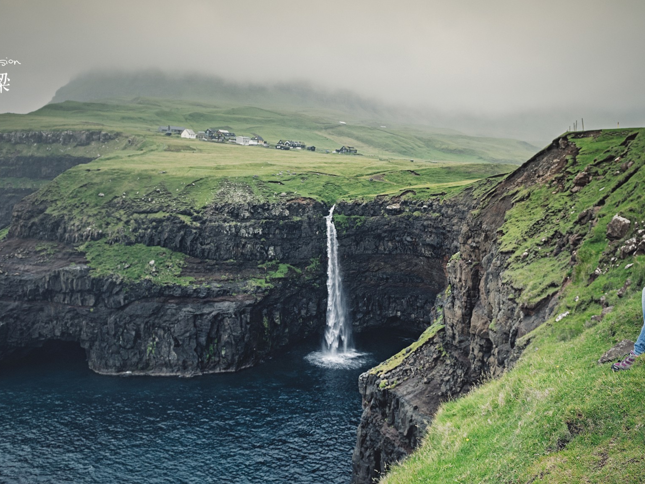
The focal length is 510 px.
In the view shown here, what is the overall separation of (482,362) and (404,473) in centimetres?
2180

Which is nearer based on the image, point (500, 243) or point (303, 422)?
point (500, 243)

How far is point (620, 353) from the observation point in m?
13.6

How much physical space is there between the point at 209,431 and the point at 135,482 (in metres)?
12.0

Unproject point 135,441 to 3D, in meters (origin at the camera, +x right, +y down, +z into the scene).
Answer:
(-24.17, 25.87, 66.91)

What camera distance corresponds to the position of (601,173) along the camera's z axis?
38.2m

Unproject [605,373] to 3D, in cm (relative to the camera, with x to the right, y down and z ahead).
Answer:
(738, 342, 1277)

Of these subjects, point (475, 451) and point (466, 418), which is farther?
point (466, 418)

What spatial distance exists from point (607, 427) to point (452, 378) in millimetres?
30536

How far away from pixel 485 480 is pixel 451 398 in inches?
1058

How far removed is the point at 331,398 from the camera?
75475 mm

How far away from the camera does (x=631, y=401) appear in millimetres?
10884

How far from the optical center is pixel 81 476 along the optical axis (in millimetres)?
59815

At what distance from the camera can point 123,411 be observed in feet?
249

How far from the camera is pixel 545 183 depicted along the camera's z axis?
44.6m

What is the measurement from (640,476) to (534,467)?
2.57 meters

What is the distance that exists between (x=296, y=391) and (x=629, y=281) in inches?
2599

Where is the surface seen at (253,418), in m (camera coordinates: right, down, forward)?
(-9.44, 24.54, 70.83)

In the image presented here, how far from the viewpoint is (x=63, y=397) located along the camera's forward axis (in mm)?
82124

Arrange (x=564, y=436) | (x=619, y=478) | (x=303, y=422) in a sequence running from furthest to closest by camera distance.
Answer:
(x=303, y=422)
(x=564, y=436)
(x=619, y=478)

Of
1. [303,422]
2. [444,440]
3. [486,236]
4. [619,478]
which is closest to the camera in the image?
[619,478]

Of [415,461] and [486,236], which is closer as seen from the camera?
[415,461]

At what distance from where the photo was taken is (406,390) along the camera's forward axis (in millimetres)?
42692
